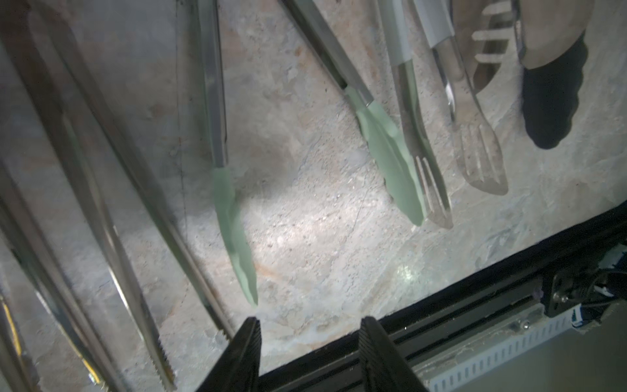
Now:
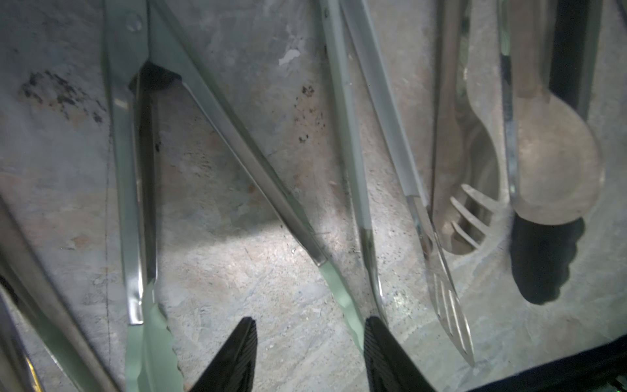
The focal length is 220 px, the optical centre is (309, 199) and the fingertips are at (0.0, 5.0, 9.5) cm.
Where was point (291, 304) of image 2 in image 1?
[338, 172]
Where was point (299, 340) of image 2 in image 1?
[347, 210]
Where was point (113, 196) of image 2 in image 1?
[182, 63]
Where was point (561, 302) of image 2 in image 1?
[570, 166]
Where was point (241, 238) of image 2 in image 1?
[292, 104]
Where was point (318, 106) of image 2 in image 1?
out of view
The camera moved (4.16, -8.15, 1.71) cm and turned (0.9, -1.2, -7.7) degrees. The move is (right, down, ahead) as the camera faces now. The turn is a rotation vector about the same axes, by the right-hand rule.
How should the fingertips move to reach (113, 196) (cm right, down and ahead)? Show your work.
Same point in image 1: (182, 63)
Lens distortion: small
Without the rotation = (182, 63) rotated by (-0.9, 1.2, 7.7) degrees = (208, 54)
Parallax in y = 54 - 196 = -142 px
Pixels from centre = 54 - 199 = -145 px
Depth = (focal length * move down - pixels from centre * move ahead) / parallax = (220 * (-8.15) - (-145) * 1.71) / (-142) = (-1793 - (-247.95)) / (-142) = -1545.05 / (-142) = 10.9 cm
Right of the camera = (x - centre x) * depth / focal length = (113 - 309) * 10.9 / 220 = -9.7 cm
Down from the camera = (y - centre y) * depth / focal length = (196 - 199) * 10.9 / 220 = -0.1 cm
Offset = (right, down, depth) - fingertips = (-9.7, -0.1, 10.9) - (0.0, 5.0, 9.5) = (-9.7, -5.1, 1.4) cm
Is that point where the fingertips would close? no
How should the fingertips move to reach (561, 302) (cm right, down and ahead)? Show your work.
Same point in image 1: (570, 166)
Lens distortion: small, but non-square pixels can throw off triangulation
Depth by eye ~ 20.2 cm
Right of the camera ~ 23.3 cm
Down from the camera ~ 8.9 cm
Offset = (right, down, depth) - fingertips = (23.3, 8.9, 20.2) - (0.0, 5.0, 9.5) = (23.3, 3.9, 10.7) cm
Is that point where the fingertips would close? no
